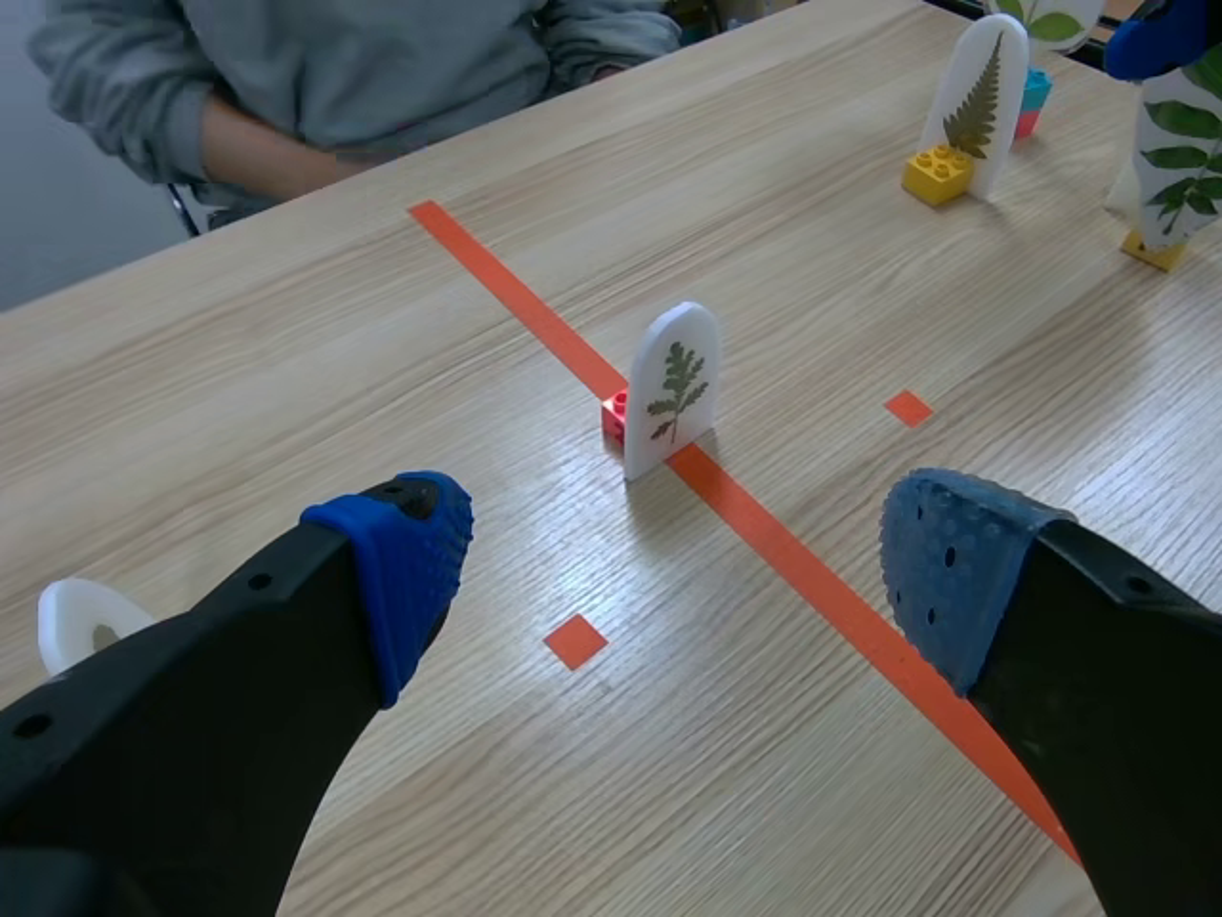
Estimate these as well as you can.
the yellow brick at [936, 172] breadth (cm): 4.4
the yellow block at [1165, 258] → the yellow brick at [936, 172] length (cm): 14.9
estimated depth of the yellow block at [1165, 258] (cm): 46.2
